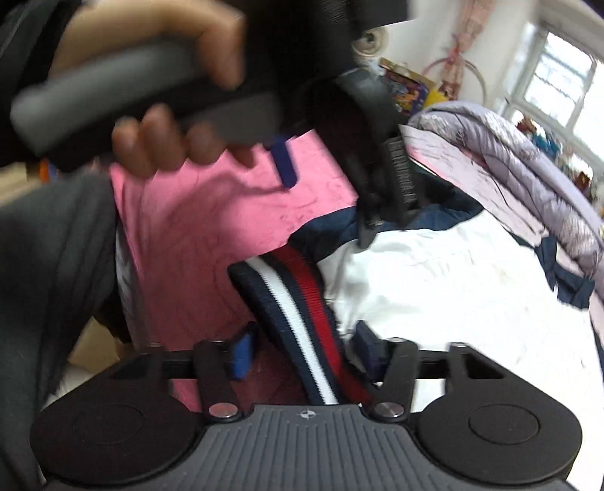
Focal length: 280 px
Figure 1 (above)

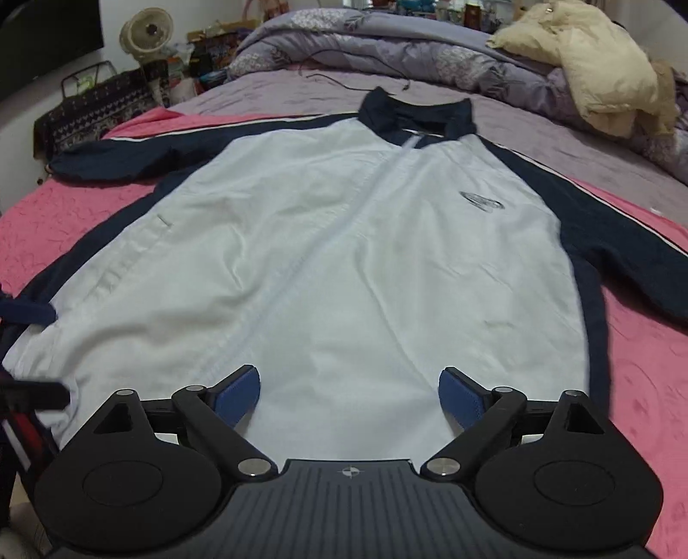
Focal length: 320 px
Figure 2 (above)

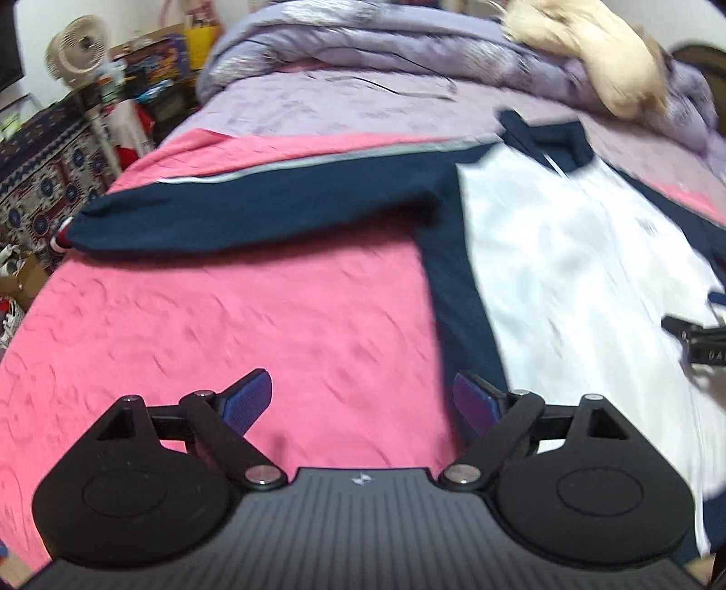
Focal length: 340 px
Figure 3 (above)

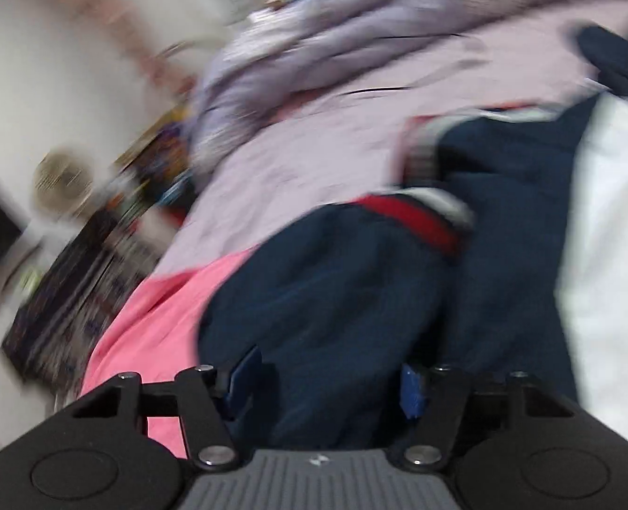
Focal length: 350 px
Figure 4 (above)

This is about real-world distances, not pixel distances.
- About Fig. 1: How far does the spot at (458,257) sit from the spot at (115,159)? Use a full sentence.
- The real-world distance between the spot at (115,159) and the spot at (458,257) is approximately 11.5 in.
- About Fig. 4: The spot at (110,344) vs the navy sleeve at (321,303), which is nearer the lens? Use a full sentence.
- Between the spot at (110,344) and the navy sleeve at (321,303), the one closer to the camera is the navy sleeve at (321,303).
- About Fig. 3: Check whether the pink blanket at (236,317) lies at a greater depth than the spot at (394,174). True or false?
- false
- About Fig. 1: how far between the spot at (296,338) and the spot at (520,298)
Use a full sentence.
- The distance of the spot at (296,338) from the spot at (520,298) is about 12.1 in.
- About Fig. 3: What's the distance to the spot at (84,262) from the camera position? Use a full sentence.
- The z-distance from the camera to the spot at (84,262) is 10.7 in.
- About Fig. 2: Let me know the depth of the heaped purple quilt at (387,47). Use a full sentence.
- Relative to the camera, the heaped purple quilt at (387,47) sits at a depth of 27.7 in.
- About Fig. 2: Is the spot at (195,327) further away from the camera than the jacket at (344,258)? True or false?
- false
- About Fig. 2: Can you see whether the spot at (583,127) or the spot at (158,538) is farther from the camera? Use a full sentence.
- Between the spot at (583,127) and the spot at (158,538), the one lying at greater depth is the spot at (583,127).
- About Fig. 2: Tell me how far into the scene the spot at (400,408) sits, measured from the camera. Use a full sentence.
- The spot at (400,408) sits 5.4 in from the camera.
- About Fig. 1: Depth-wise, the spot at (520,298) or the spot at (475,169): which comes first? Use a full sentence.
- Of the spot at (520,298) and the spot at (475,169), nearest the camera position is the spot at (520,298).
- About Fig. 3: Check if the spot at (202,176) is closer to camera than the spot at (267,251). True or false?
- false
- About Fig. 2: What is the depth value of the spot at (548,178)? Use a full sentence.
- From the look of it, the spot at (548,178) is 12.7 in from the camera.
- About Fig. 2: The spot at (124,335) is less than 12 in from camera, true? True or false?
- true
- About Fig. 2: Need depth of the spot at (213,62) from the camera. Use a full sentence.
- Looking through the camera, the spot at (213,62) is about 57.1 in away.
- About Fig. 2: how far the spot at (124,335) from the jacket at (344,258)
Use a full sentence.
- The straight-line distance between the spot at (124,335) and the jacket at (344,258) is 5.8 in.
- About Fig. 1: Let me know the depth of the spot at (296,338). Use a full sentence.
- Measured from the camera, the spot at (296,338) is 4.8 in away.
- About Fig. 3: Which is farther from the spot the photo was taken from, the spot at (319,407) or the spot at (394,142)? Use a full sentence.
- From the camera's viewpoint, the farther of the spot at (319,407) and the spot at (394,142) is the spot at (394,142).
